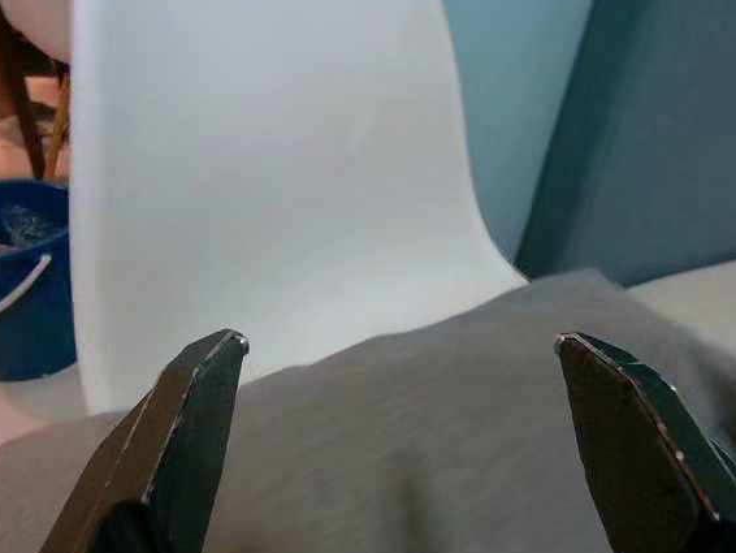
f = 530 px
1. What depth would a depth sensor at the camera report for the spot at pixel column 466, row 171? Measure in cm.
50.4
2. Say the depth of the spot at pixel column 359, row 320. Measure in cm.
44.9
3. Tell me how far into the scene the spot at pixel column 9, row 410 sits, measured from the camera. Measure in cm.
82.6
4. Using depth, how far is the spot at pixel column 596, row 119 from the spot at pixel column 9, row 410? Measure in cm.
91.8
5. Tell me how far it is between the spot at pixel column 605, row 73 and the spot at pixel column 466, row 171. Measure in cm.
17.4
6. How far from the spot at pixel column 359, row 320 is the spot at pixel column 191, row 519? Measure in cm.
37.0
